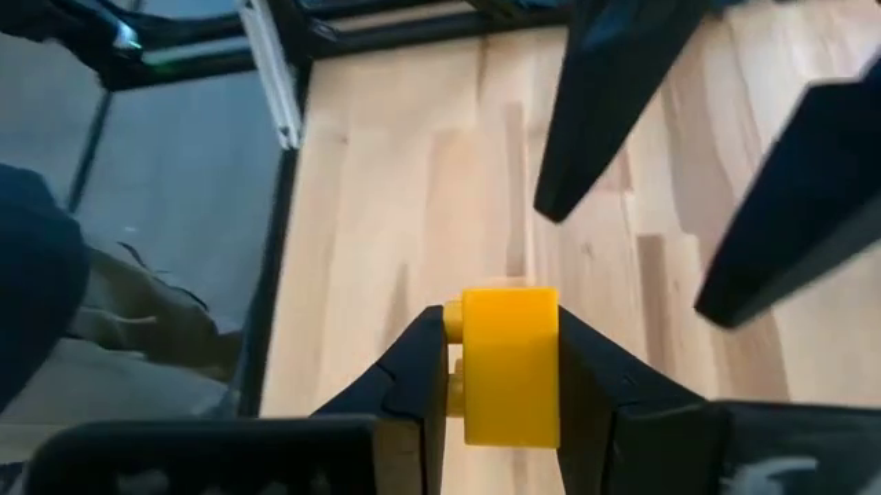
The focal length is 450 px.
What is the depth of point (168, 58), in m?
0.523
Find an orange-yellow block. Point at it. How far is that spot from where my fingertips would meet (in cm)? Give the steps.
Where the fingertips would meet: pixel (490, 324), depth: about 10.9 cm
Orange-yellow block: pixel (510, 315), depth: about 9.1 cm
Ahead = object depth - fingertip depth = 9.1 - 10.9 = -1.8 cm
Right of the fingertips: about 0.2 cm
Down from the fingertips: about -0.5 cm
Distance = sqrt(ahead^2 + right^2 + down^2) = sqrt((-1.8)^2 + 0.2^2 + (-0.5)^2) = 1.9 cm
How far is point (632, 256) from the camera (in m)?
0.350
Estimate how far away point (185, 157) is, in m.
1.677
